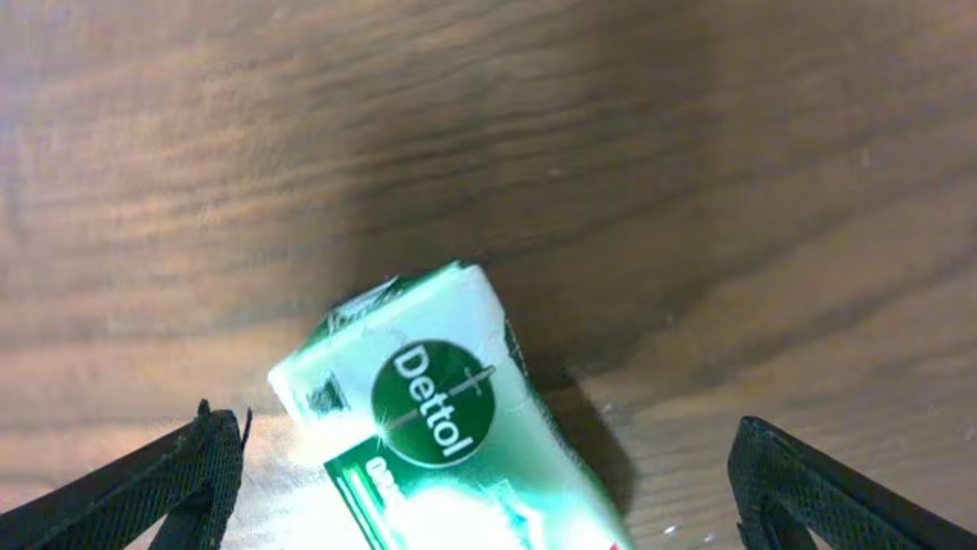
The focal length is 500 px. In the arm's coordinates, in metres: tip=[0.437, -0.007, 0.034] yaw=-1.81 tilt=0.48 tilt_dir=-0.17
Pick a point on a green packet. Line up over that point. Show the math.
Green packet: at (460, 474)
Going straight down, the gripper lands at: (485, 433)
Error right in the picture ≈ -0.005 m
Error up in the picture ≈ -0.008 m
Picture right, in the arm's axes = (cos(yaw), sin(yaw)) = (cos(-1.81), sin(-1.81)) = (-0.237, -0.972)
Picture up, in the arm's axes = (-sin(yaw), cos(yaw)) = (0.972, -0.237)
Move = error right × picture right + error up × picture up = -0.005 × (-0.237, -0.972) + (-0.008) × (0.972, -0.237) = (-0.007, 0.007) m
Target = tip + move = (0.437, -0.007) + (-0.007, 0.007) = (0.430, 0.000) m
Distance to move = √((-0.007)² + 0.007²) = 0.010 m
Lined up to begin with (within 0.02 m)? 0.010 < 0.02, so yes
